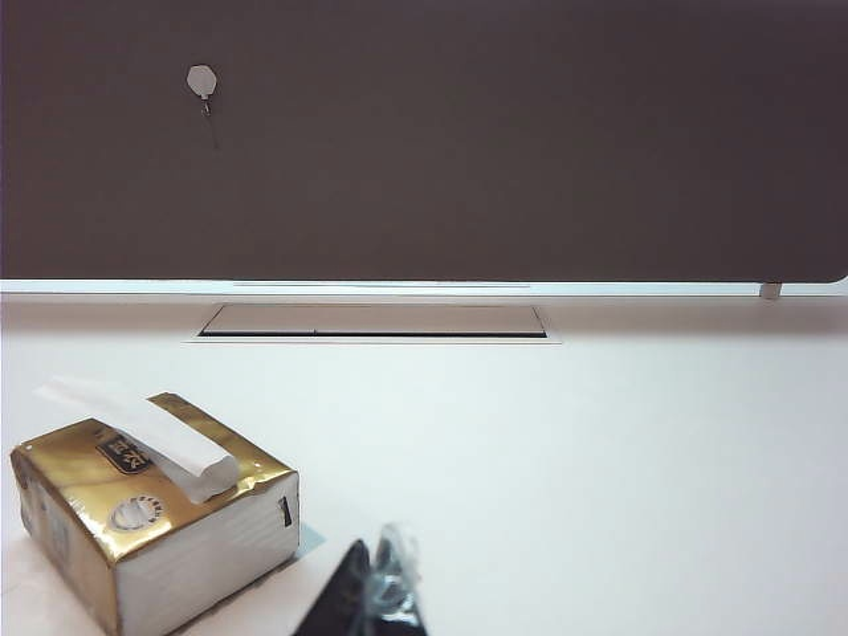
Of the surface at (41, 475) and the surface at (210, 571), the surface at (210, 571) is lower.
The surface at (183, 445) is 8.7 cm above the work surface.
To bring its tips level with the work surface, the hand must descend 18.5 cm.
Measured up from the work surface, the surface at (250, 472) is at 6.0 cm.
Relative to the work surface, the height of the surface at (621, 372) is 0.0 cm.
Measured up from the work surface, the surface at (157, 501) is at 6.4 cm.
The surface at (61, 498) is 6.1 cm above the work surface.
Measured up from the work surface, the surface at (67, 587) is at 0.0 cm.
